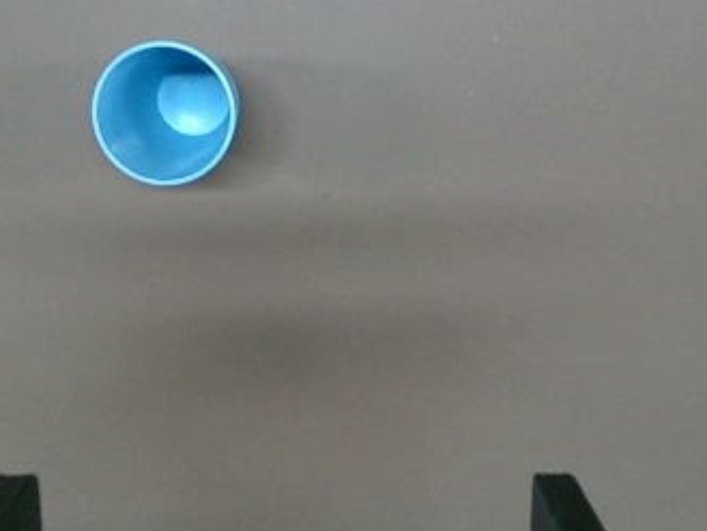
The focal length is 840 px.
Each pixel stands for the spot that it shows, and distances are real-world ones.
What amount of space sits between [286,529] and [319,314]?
0.563 feet

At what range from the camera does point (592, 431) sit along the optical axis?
24.83 inches

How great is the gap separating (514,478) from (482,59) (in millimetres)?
310

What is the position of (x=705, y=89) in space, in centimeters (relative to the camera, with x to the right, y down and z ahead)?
(23.9, -12.0, 55.7)

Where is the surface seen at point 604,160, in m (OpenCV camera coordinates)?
(0.173, -0.073, 0.570)

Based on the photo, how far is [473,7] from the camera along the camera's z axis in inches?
21.06

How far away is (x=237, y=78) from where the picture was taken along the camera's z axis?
1.786 feet

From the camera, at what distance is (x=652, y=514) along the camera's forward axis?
2.141 feet

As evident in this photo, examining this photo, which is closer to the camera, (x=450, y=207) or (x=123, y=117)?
(x=123, y=117)

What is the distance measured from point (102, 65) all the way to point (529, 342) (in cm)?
35.4

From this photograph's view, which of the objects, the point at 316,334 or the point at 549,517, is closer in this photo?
the point at 549,517

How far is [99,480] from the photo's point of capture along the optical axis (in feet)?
2.061

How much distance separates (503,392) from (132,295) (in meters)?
0.275

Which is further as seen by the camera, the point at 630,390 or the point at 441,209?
the point at 630,390

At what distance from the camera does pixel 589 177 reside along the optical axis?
1.881 feet

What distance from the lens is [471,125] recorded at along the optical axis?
22.03 inches

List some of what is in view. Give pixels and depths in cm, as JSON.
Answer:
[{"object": "blue cup", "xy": [164, 112], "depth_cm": 54.9}]

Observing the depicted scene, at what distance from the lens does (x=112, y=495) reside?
633 mm
